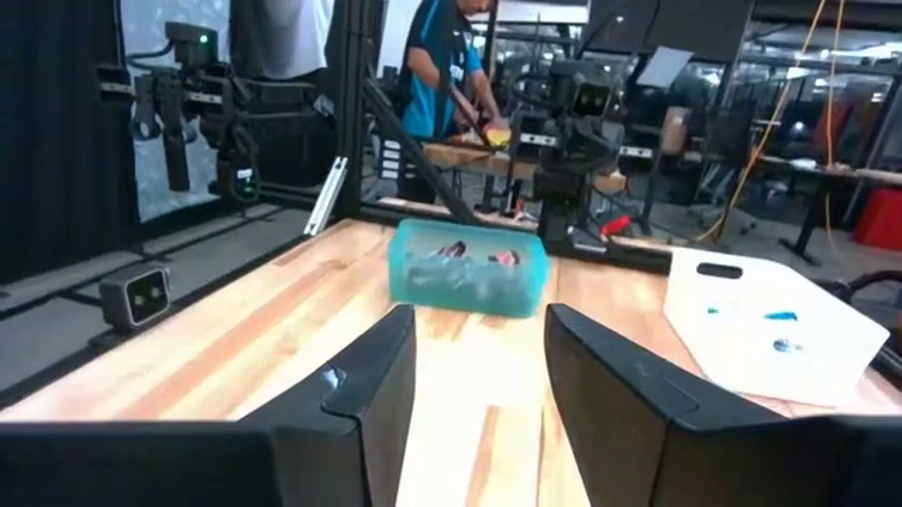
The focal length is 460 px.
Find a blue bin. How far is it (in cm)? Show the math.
Position in the image: (468, 283)
Opposite edges: (389, 258), (545, 278)
Size in pixels = √((545 − 389)² + (278 − 258)²) = 157 px
True size ≈ 17.4 cm
Depth = focal length × true size ÷ size in pixels = 460 × 17.4 ÷ 157 = 51.0 cm
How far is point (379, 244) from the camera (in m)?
0.714
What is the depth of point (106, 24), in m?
2.131
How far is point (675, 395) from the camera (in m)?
0.064
